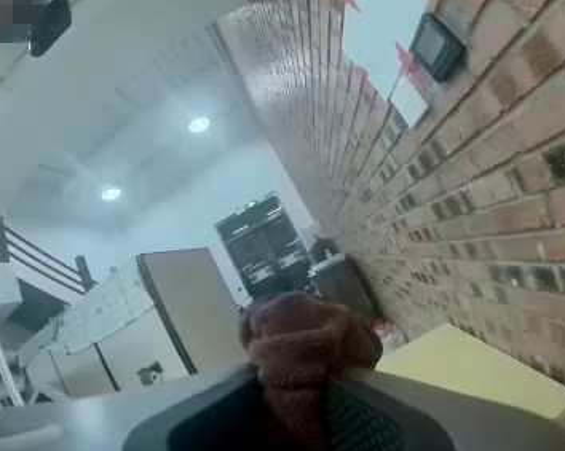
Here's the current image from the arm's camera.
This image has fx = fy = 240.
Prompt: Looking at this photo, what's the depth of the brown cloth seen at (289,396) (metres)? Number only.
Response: 0.07

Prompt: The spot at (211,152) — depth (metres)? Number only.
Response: 5.90

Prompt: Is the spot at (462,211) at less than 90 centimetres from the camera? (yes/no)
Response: yes

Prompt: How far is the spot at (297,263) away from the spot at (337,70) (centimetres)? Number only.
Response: 521

